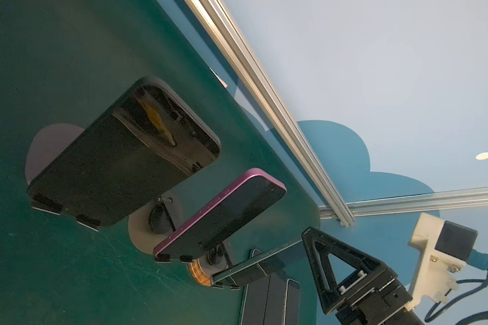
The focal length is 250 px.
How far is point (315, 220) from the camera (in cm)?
80.5
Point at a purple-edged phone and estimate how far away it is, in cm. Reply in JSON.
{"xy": [256, 190], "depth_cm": 23.5}
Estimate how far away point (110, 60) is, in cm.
29.5
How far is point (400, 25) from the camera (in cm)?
34.9
